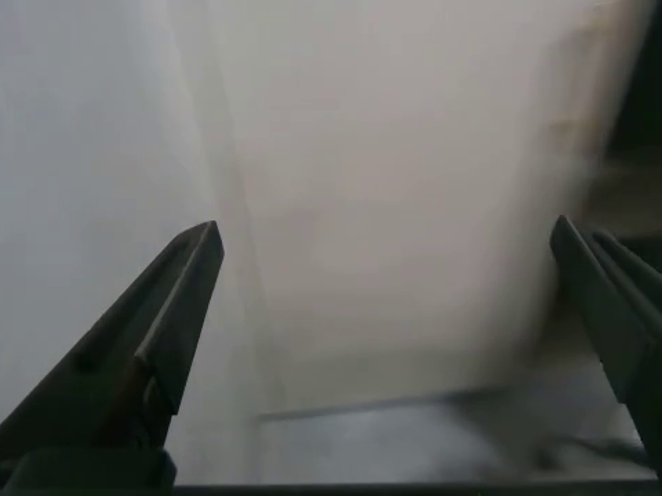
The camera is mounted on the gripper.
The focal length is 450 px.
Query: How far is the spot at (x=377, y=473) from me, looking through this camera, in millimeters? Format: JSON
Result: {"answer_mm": 749}
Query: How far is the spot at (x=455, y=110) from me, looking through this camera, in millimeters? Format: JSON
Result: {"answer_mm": 443}
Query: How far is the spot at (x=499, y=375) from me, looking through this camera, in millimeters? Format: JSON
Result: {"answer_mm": 754}
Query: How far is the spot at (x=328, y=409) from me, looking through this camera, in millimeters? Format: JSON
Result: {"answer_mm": 821}
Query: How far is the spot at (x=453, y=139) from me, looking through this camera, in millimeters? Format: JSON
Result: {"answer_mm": 463}
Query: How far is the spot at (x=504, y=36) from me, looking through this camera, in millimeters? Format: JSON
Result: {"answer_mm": 400}
